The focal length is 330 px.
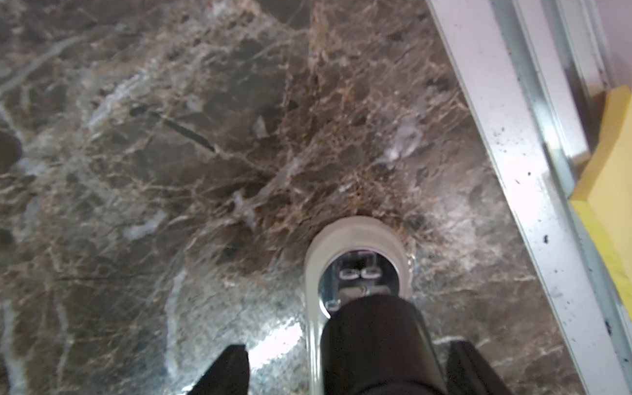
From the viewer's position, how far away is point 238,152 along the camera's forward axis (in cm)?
10.8

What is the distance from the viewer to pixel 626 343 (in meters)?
0.168

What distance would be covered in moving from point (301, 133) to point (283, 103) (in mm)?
10

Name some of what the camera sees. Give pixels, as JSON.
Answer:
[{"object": "stapler", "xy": [316, 391]}]

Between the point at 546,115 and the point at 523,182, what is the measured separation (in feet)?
0.089

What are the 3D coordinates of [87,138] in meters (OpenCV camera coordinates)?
(-0.069, -0.017, 0.106)

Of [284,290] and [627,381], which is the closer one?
[284,290]

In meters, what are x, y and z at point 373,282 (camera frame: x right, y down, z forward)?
(0.020, 0.027, 0.111)

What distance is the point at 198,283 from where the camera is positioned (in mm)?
120

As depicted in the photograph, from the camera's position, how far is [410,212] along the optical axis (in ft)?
0.380

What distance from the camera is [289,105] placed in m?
0.105

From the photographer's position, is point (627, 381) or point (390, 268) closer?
point (390, 268)

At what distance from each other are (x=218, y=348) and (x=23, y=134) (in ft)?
0.293

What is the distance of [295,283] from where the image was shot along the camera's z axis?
0.122m

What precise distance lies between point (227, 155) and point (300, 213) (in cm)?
3.0

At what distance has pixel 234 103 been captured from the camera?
0.341 feet

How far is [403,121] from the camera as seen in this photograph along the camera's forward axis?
107 millimetres
